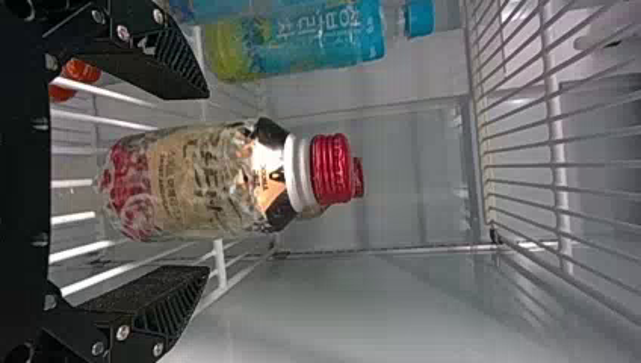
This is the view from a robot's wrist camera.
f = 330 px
To put a marker next to the bottle at (201, 182) on the side farthest from the red cap at (333, 171), should it go on the right or left of the bottle at (201, 182) in the photo?
Answer: left
Would pushing the bottle at (201, 182) to the right, as seen from the camera, move it toward the red cap at (333, 171)?
Answer: yes
If the bottle at (201, 182) rested centered on top of the red cap at (333, 171), would it hide the red cap at (333, 171) from a camera looking straight down?
Answer: yes
